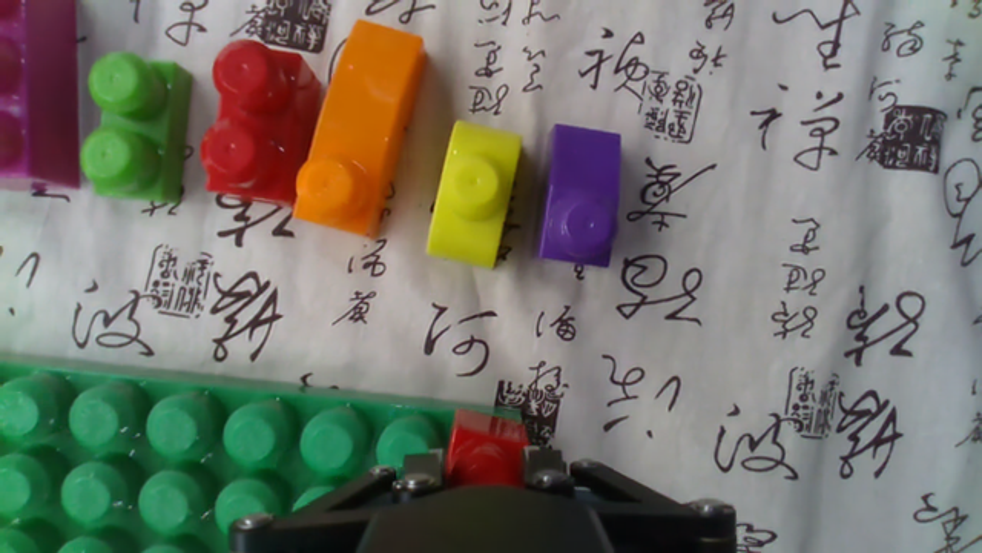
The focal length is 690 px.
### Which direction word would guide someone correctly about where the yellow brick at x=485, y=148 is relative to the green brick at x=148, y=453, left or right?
Right.

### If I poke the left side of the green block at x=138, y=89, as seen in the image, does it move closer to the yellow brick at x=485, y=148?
Yes.

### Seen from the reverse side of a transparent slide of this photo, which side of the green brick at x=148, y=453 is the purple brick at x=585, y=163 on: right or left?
Left.

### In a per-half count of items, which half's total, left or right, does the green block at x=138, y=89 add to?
Left.

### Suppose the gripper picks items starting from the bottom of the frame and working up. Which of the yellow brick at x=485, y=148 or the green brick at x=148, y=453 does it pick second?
The yellow brick.

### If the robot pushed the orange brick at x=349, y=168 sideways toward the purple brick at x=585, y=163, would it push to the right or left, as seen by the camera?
Right.

